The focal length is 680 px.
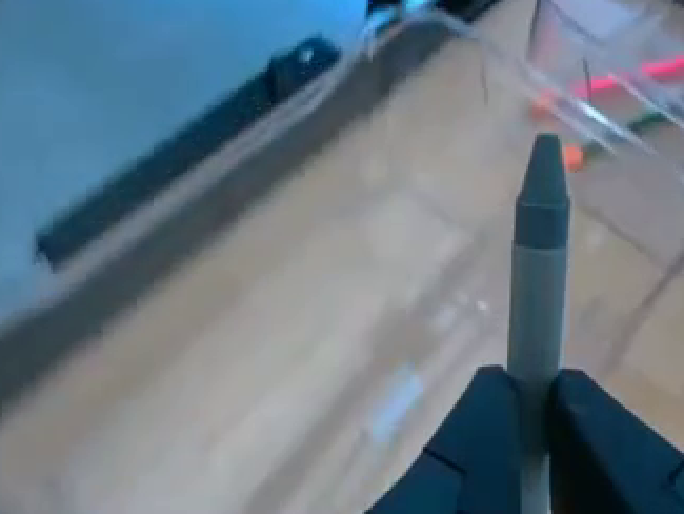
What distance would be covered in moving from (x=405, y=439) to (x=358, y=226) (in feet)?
0.395

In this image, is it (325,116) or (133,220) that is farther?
(325,116)

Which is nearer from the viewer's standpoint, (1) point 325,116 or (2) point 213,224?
(2) point 213,224

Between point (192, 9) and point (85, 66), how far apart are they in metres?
0.302

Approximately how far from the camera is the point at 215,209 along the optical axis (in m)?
0.366

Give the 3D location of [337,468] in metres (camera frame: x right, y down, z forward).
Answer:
(-0.001, 0.094, 0.304)

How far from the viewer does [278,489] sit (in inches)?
11.77

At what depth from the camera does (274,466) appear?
0.999ft

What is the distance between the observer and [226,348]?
33.4 centimetres

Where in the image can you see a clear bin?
[632, 304]

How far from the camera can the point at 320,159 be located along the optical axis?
40.0 cm

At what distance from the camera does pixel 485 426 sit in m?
0.080

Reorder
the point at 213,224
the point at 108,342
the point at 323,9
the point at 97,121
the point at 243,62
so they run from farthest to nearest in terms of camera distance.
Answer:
the point at 323,9 > the point at 243,62 > the point at 97,121 > the point at 213,224 > the point at 108,342

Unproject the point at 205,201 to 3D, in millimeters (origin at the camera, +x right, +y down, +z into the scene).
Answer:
(-66, -27, 362)

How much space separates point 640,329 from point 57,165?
1.375 m

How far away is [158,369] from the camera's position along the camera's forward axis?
328 millimetres

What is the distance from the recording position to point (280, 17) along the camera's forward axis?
70.79 inches

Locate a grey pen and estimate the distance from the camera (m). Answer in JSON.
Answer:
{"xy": [537, 243], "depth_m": 0.092}

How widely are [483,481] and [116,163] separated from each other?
5.020 ft
